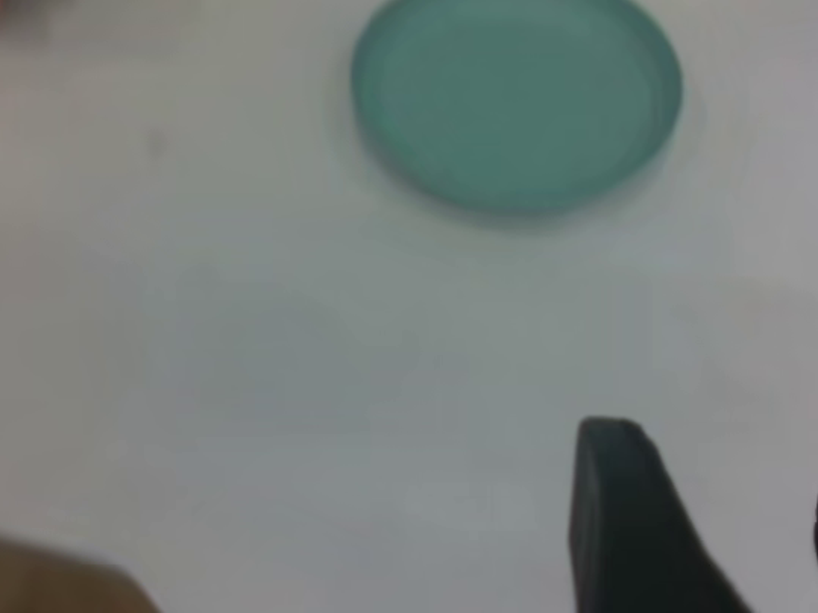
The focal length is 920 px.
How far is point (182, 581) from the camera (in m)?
0.434
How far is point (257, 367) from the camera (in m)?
0.489
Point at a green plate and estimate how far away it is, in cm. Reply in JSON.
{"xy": [516, 85], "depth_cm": 58.1}
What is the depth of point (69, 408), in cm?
48.3
